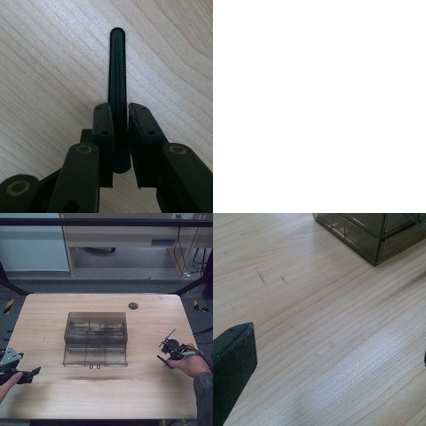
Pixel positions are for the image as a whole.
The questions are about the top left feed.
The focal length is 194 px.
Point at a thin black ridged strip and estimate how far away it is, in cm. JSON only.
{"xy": [118, 80], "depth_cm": 10.7}
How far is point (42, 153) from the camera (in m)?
0.113
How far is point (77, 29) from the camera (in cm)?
10.5
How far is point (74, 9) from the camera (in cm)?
10.4
